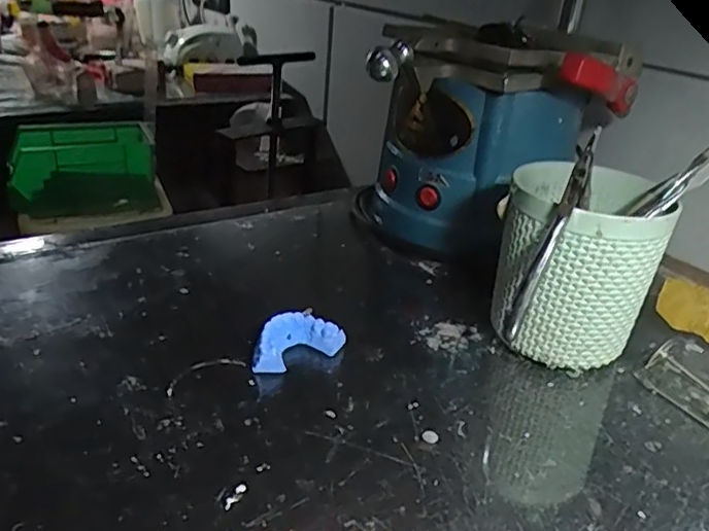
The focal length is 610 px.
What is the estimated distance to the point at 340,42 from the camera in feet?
3.299

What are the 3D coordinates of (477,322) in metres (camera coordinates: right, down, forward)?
(0.086, 0.040, 0.427)

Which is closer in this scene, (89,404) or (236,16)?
(89,404)

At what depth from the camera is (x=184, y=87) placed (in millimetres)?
1236

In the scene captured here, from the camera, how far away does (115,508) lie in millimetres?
267

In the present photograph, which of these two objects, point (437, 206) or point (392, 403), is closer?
point (392, 403)

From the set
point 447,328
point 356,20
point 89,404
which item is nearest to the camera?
point 89,404

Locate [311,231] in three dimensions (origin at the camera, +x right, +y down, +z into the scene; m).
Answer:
(-0.039, -0.031, 0.548)

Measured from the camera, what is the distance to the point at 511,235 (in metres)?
0.375

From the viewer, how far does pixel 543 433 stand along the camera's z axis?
13.14 inches

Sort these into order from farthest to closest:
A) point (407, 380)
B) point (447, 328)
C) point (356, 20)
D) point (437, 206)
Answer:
point (356, 20) > point (437, 206) > point (447, 328) > point (407, 380)

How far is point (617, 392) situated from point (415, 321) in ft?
0.441

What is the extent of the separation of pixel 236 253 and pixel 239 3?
2.816 ft

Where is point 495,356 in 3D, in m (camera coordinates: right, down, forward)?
(0.092, 0.059, 0.396)

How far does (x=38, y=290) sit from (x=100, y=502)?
0.209 m

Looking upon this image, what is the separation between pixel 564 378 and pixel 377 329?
0.405 ft

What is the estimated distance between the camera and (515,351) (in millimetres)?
398

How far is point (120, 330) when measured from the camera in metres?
0.390

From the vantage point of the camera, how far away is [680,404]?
366 millimetres

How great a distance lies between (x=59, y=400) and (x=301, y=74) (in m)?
0.780

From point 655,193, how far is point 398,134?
0.221m

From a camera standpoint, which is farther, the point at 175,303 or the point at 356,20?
the point at 356,20

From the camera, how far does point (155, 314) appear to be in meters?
0.415
